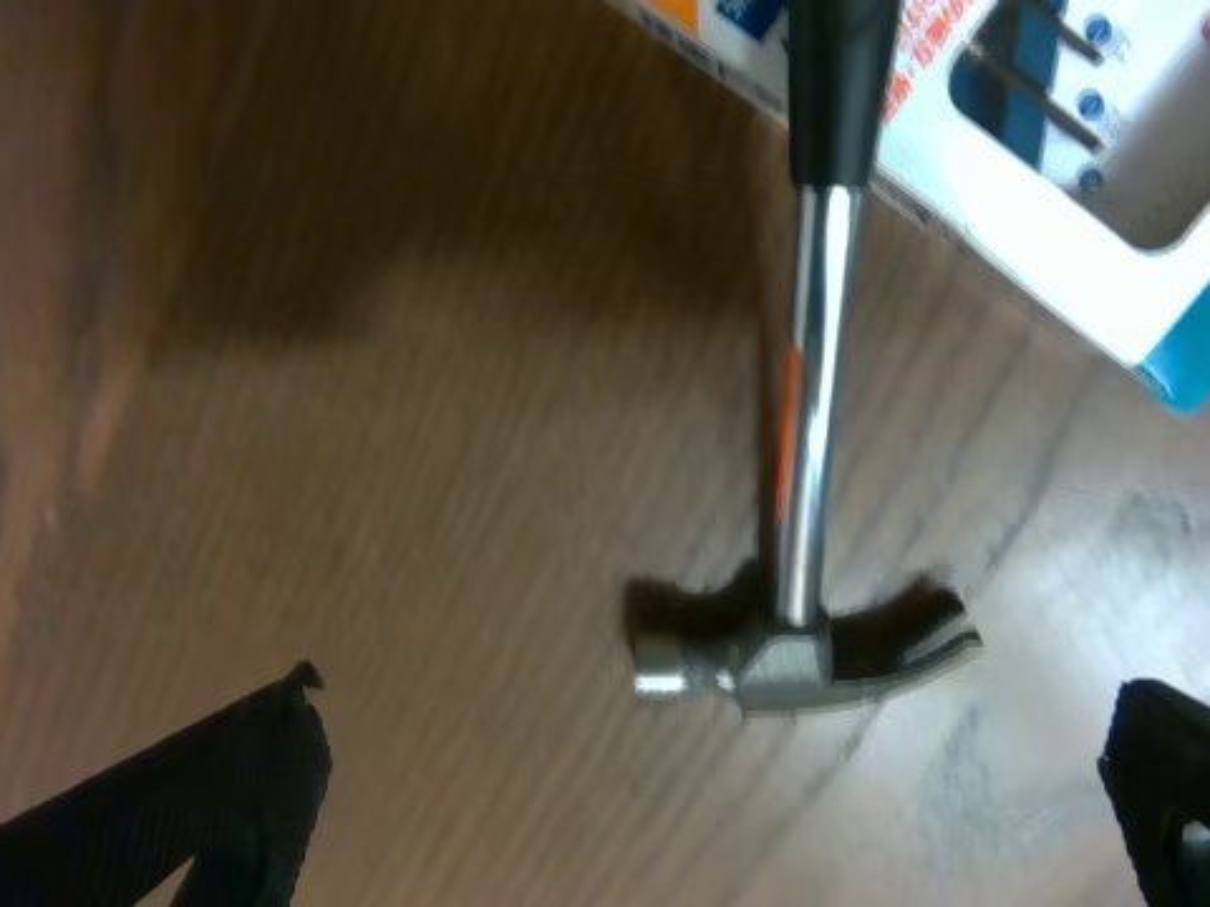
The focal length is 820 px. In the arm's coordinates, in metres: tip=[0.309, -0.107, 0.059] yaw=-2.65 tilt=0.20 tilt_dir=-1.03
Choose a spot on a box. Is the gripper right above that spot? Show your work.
Box: pixel (1150, 147)
Spot straight below the gripper: (713, 541)
Gap right in the picture ≈ 0.070 m
Gap up in the picture ≈ 0.074 m
Picture right, in the arm's axes = (cos(yaw), sin(yaw)) = (cos(-2.65), sin(-2.65)) = (-0.882, -0.472)
Picture up, in the arm's axes = (-sin(yaw), cos(yaw)) = (0.472, -0.882)
Move = gap right × picture right + gap up × picture up = 0.070 × (-0.882, -0.472) + 0.074 × (0.472, -0.882) = (-0.027, -0.098) m
Goal = tip + move = (0.309, -0.107) + (-0.027, -0.098) = (0.282, -0.205) m
Distance to move = √((-0.027)² + (-0.098)²) = 0.102 m
Lined up (within 0.02 m)? 0.102 ≥ 0.02, so no
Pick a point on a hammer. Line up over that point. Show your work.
Hammer: pixel (747, 641)
Spot straight below the gripper: (713, 541)
Gap right in the picture ≈ 0.007 m
Gap up in the picture ≈ -0.019 m
Picture right, in the arm's axes = (cos(yaw), sin(yaw)) = (cos(-2.65), sin(-2.65)) = (-0.882, -0.472)
Picture up, in the arm's axes = (-sin(yaw), cos(yaw)) = (0.472, -0.882)
Move = gap right × picture right + gap up × picture up = 0.007 × (-0.882, -0.472) + (-0.019) × (0.472, -0.882) = (-0.015, 0.013) m
Goal = tip + move = (0.309, -0.107) + (-0.015, 0.013) = (0.294, -0.094) m
Distance to move = √((-0.015)² + 0.013²) = 0.01985 m
Lined up to begin with (within 0.02 m)? 0.01985 < 0.02, so yes
